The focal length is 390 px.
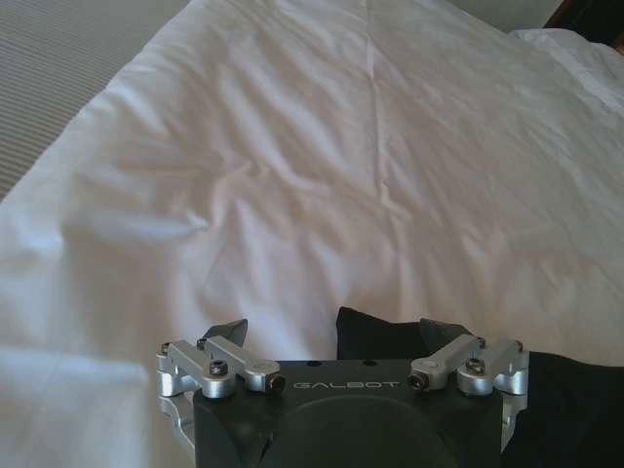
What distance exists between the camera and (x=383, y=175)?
0.42m

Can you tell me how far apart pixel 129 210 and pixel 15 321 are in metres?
0.10

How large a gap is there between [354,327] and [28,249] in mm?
209

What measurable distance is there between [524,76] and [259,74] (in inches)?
30.16

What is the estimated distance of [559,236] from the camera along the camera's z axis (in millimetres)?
506

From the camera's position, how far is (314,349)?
260 mm

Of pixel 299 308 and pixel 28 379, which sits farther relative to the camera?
pixel 299 308

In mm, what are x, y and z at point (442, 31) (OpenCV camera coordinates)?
(305, -497, 916)

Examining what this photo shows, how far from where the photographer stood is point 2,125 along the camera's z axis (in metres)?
0.49

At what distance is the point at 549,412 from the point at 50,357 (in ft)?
1.05

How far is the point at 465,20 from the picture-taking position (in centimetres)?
117.1

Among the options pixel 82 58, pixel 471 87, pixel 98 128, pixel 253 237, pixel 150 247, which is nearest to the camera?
pixel 150 247

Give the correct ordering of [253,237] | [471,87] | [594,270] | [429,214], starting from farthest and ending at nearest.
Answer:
1. [471,87]
2. [594,270]
3. [429,214]
4. [253,237]

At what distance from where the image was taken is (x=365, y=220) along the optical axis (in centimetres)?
34.4

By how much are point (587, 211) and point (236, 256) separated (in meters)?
0.58

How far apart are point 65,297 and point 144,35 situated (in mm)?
738

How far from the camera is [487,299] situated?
0.36 m

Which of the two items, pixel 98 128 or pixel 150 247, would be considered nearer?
pixel 150 247

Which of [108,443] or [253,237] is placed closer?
[108,443]

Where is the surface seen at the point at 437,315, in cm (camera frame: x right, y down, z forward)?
(9.7, 6.1, 30.5)

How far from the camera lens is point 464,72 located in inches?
31.29

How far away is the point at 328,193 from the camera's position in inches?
14.27

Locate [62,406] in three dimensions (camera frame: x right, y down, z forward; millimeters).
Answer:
(-125, 83, 189)
